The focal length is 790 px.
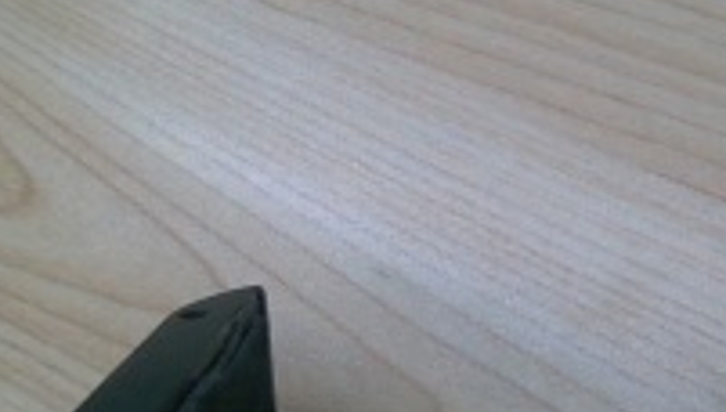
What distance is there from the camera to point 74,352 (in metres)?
0.118

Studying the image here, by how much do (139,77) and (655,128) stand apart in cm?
9.0

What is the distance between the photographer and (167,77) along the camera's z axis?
0.147 m

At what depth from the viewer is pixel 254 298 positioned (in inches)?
3.50

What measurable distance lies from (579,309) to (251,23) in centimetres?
8.2

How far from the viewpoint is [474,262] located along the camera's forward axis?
0.118 metres

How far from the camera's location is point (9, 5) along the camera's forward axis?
0.532 feet

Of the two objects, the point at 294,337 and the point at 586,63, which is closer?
the point at 294,337

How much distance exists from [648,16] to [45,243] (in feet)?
0.364

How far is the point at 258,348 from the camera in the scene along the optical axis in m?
0.085

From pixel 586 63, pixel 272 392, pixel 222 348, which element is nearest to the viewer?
pixel 222 348

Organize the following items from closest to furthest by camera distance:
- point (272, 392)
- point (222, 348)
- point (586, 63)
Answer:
point (222, 348), point (272, 392), point (586, 63)

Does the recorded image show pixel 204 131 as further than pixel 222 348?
Yes

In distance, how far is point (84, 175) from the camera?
0.447 feet

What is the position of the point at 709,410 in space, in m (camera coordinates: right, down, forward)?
(0.048, 0.028, 0.101)

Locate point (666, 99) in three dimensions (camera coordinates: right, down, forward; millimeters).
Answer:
(53, -19, 132)

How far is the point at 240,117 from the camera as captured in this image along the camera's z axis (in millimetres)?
140

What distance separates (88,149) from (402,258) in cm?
5.7

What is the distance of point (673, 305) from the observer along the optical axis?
0.110 metres

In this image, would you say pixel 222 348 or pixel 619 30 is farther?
pixel 619 30

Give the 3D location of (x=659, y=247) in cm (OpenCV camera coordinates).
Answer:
(4.6, 0.6, 11.6)

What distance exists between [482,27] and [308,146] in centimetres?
4.0

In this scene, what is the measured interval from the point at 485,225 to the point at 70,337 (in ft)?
0.207
